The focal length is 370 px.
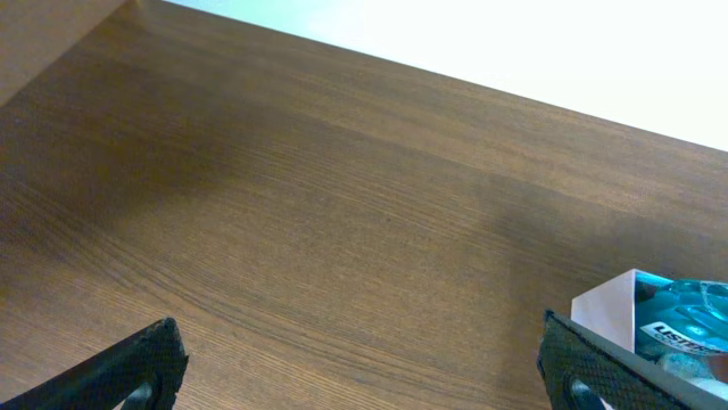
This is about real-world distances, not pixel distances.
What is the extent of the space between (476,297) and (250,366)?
0.749 feet

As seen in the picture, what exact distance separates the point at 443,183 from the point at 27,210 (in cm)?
47.2

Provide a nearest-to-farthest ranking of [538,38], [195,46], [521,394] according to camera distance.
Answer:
[521,394]
[538,38]
[195,46]

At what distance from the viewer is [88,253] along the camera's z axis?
385 millimetres

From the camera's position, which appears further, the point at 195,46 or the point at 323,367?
the point at 195,46

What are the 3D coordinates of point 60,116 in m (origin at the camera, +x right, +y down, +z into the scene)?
(-0.397, -0.116, 0.476)

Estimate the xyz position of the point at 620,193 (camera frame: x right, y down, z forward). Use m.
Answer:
(0.313, -0.016, 0.448)

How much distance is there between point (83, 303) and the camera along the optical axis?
359 mm

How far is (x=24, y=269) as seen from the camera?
37.4cm

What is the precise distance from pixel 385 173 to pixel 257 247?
172 millimetres

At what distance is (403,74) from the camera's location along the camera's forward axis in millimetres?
539

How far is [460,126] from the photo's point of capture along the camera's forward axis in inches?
19.37

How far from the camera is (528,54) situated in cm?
47.4

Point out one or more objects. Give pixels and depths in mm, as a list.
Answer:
- container [606,313]: 312 mm

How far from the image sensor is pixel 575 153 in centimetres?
47.8

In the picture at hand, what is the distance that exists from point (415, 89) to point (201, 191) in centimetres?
31.6

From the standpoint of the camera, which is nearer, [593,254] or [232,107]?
[593,254]

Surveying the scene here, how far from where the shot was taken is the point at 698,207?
1.450 ft
